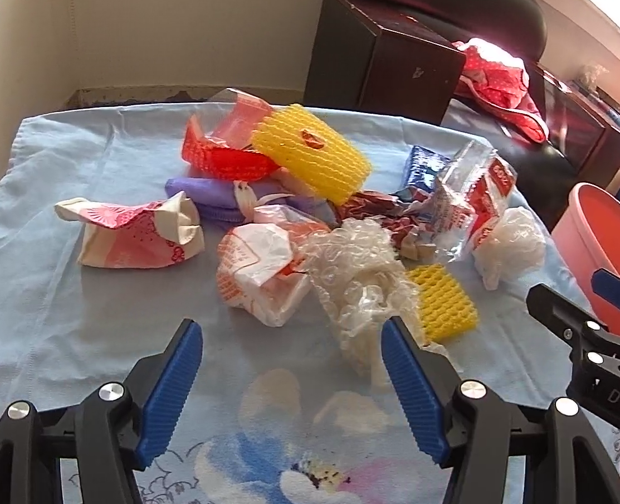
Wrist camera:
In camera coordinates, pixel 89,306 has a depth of 16.7 centimetres.
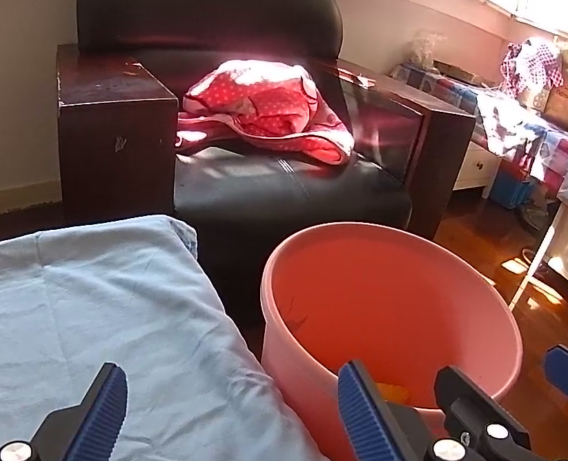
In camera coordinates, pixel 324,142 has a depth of 95.8 centimetres.
